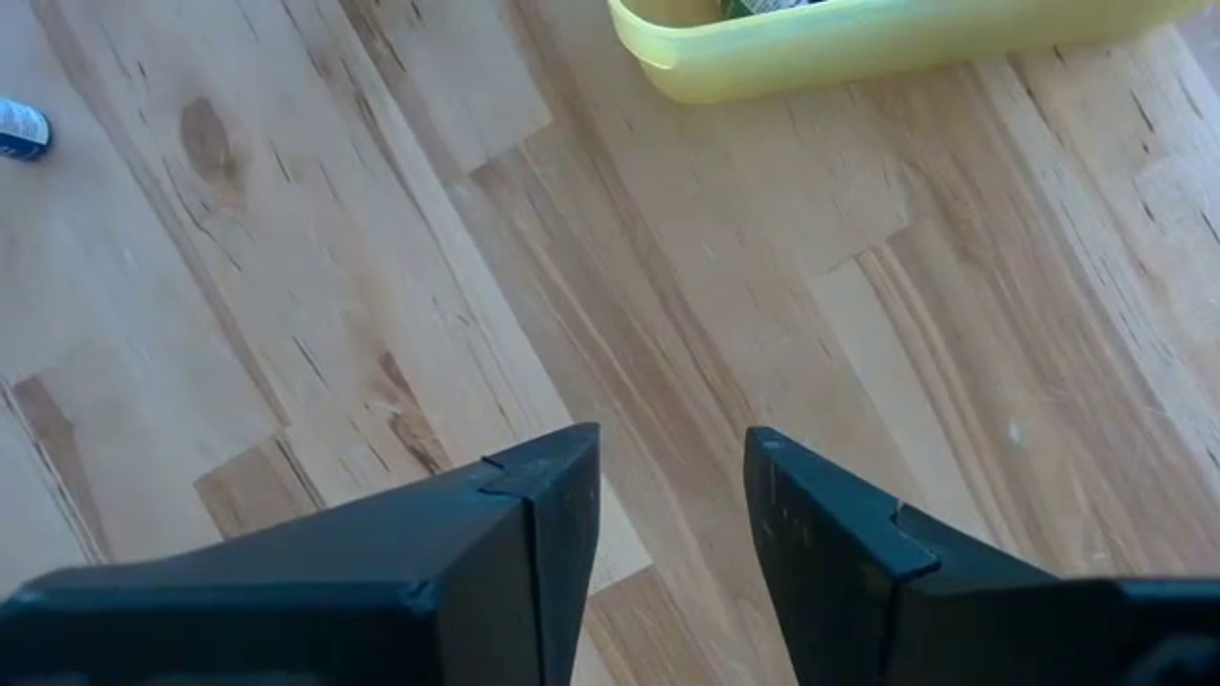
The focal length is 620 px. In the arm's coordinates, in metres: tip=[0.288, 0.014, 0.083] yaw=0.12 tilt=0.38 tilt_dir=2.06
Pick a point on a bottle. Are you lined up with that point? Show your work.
Bottle: at (23, 122)
Going straight down, the gripper lands at: (696, 399)
Gap right in the image ~ -0.231 m
Gap up in the image ~ 0.095 m
Image right, in the arm's axes = (cos(yaw), sin(yaw)) = (cos(0.12), sin(0.12)) = (0.993, 0.120)
Image up, in the arm's axes = (-sin(yaw), cos(yaw)) = (-0.120, 0.993)
Move = gap right * image right + gap up * image up = -0.231 * (0.993, 0.120) + 0.095 * (-0.120, 0.993) = (-0.241, 0.067) m
Goal = tip + move = (0.288, 0.014) + (-0.241, 0.067) = (0.047, 0.081) m
Distance to move = sqrt((-0.241)**2 + 0.067**2) = 0.250 m
Lined up (within 0.02 m)? 0.250 >= 0.02, so no
